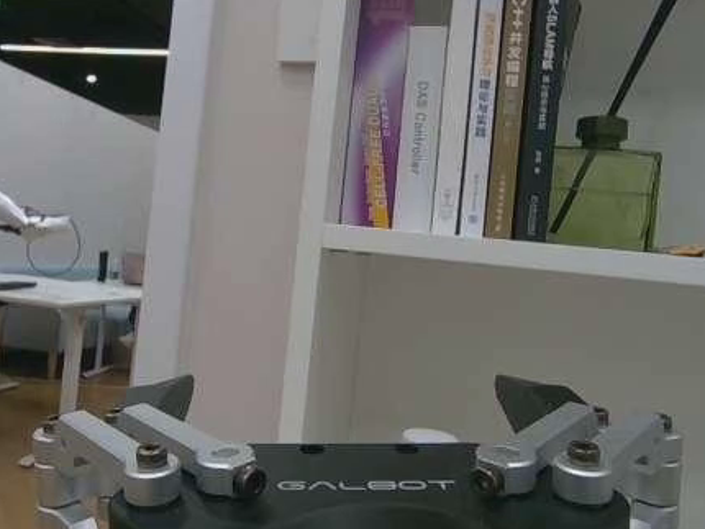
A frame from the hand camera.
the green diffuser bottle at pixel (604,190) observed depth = 55 cm
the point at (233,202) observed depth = 73 cm
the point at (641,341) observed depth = 66 cm
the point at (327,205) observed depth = 48 cm
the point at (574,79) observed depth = 67 cm
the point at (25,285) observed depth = 315 cm
